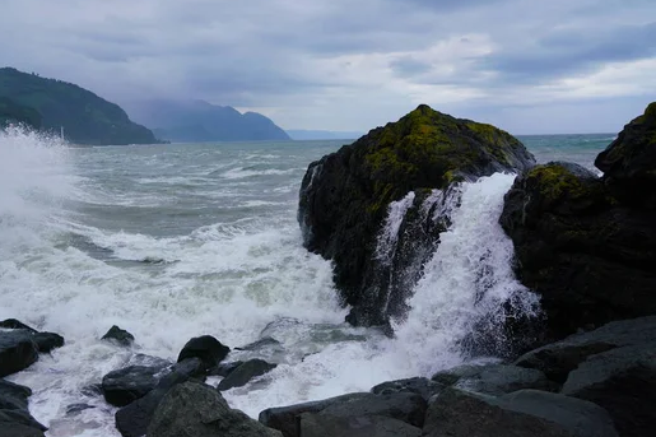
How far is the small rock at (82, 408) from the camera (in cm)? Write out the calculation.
Endpoints: (66, 413), (95, 406)
Physical size ~ 37.3 cm
Size in the image = sqrt((95 - 66)**2 + (413 - 406)**2) = 30 px
Focal length ~ 550 px
Distance = focal length * physical size / size in the image = 550 * 37.3 / 30 = 683.8 cm
